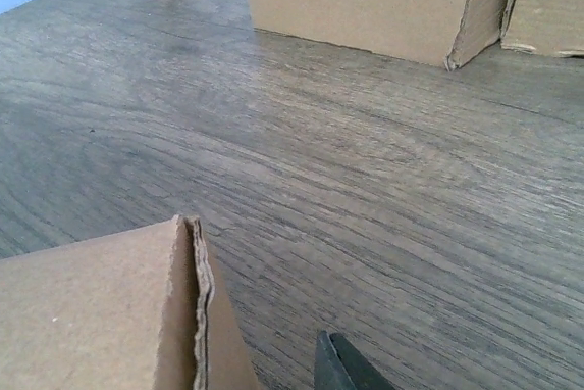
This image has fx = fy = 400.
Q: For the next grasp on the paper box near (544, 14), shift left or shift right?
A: right
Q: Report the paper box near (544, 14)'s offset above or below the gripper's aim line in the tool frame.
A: up 7.9 cm
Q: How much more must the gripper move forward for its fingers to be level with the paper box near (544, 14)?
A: around 20.4 cm
